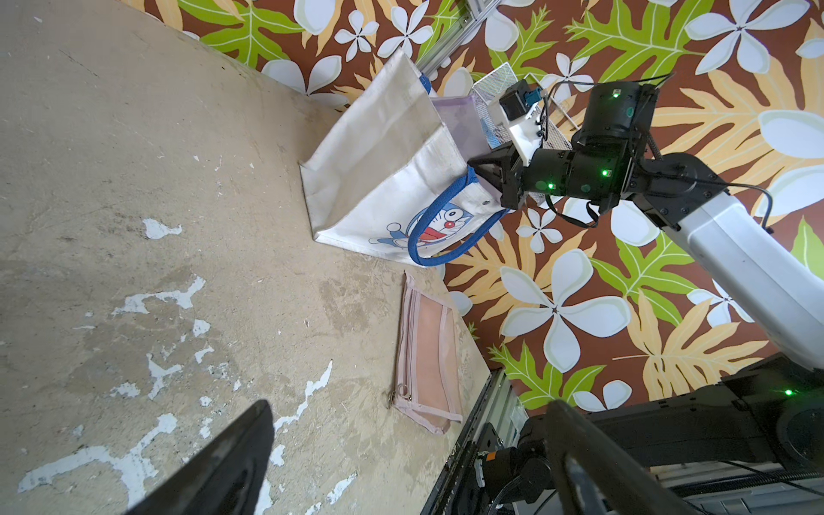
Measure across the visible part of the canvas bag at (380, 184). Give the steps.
Physical size ≈ 23.5 cm
Edge pixels: (312, 230), (451, 137)
Size in pixels = √((451 - 312)² + (230 - 137)²) = 167 px
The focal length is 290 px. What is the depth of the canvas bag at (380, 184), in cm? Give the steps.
Distance = focal length · physical size / size in pixels = 290 · 23.5 / 167 = 40.8 cm
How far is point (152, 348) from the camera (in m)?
0.226
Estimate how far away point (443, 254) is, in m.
0.532
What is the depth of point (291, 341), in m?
0.321
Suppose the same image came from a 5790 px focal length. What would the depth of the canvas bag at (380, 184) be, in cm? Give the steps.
Distance = focal length · physical size / size in pixels = 5790 · 23.5 / 167 = 814.8 cm
